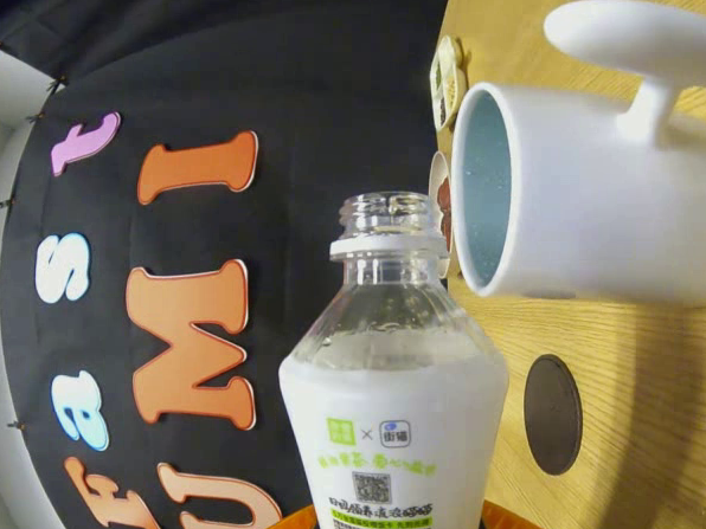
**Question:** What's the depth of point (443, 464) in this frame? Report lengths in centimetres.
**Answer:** 7.4

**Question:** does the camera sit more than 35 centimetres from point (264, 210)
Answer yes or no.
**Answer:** yes

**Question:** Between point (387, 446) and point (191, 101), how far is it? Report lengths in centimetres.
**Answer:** 99.8

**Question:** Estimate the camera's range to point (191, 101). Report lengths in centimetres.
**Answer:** 81.8

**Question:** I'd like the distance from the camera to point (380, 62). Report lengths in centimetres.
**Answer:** 77.6

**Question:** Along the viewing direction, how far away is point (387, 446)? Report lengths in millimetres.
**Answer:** 73

